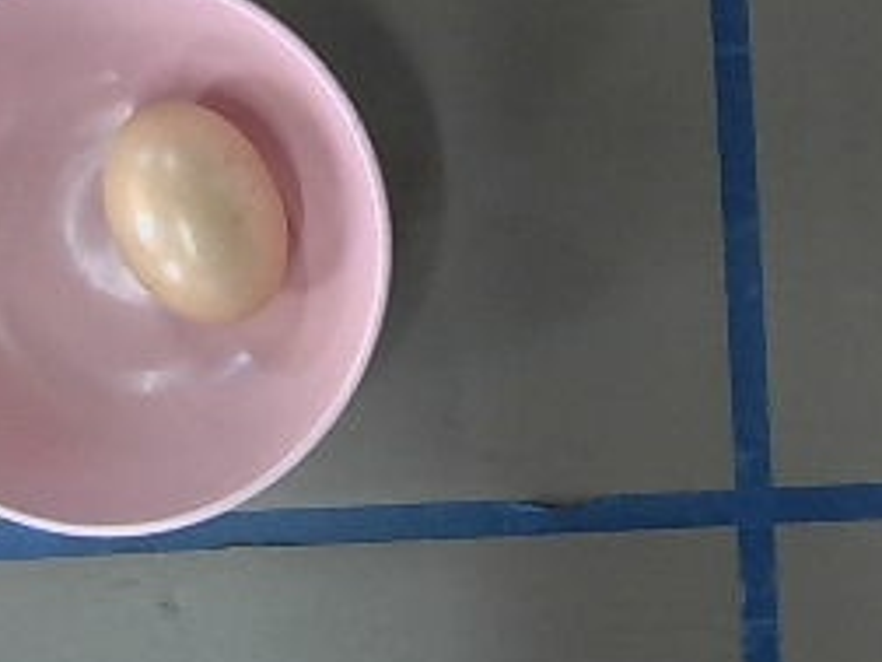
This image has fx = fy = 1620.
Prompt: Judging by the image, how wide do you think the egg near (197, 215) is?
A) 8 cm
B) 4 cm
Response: B

